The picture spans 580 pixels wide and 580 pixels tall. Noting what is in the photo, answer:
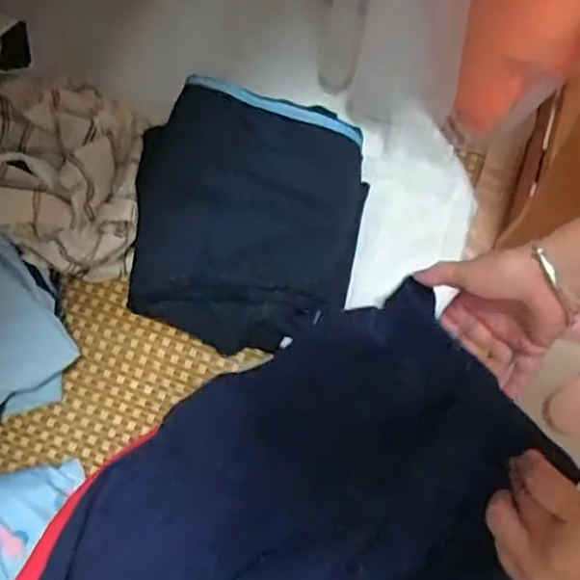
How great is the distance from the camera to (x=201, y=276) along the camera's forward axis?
2.344 ft

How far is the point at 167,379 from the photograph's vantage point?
73.9 centimetres

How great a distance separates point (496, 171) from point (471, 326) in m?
0.401

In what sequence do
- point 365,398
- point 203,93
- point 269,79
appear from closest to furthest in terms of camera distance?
1. point 365,398
2. point 203,93
3. point 269,79

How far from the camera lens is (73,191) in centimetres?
71.5

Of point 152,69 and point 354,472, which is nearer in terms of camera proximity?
point 354,472

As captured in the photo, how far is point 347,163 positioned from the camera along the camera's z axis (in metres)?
0.722

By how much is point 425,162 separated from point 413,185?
3.4 cm

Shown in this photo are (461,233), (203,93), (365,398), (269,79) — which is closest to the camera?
(365,398)

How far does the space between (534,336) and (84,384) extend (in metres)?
0.513

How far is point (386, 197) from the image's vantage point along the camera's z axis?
809mm

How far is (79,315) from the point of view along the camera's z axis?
2.517ft

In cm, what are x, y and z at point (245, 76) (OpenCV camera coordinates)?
(-6.5, -31.1, 90.5)

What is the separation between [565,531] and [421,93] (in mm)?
607

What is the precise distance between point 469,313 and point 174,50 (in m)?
0.638

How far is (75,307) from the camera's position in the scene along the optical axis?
2.534 ft

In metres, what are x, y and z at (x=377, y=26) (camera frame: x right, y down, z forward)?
(0.112, -0.339, 0.800)

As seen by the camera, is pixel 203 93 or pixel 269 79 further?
pixel 269 79

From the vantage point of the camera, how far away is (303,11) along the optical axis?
36.50 inches

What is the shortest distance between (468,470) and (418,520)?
66mm

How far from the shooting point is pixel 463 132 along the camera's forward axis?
2.868ft

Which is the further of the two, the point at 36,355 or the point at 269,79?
the point at 269,79

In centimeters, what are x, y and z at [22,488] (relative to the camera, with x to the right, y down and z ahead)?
(-28.3, 21.1, 65.8)
